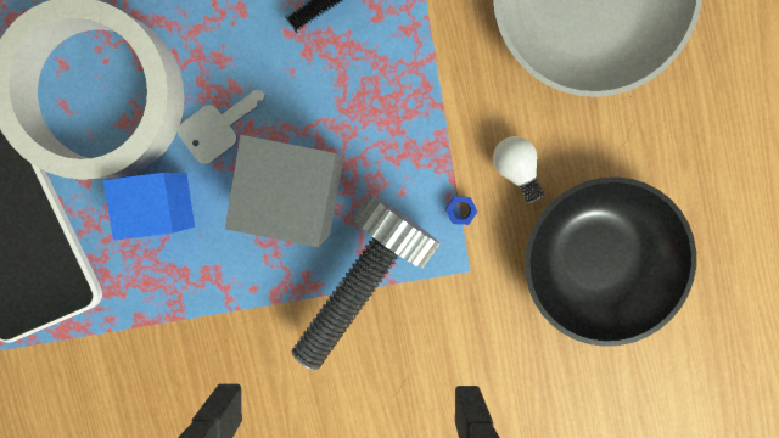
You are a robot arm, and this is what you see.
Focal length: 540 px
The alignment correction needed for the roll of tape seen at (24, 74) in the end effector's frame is 7.7 inches left and 4.5 inches up.
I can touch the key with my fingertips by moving 3.6 inches left, 3.3 inches up and 7.2 inches forward.
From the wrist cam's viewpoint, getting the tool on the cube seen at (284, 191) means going up.
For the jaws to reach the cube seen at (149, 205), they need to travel 4.7 inches left, 1.6 inches up and 6.0 inches forward.
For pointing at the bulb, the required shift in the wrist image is up.
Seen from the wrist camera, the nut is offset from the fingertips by 2.3 inches right.
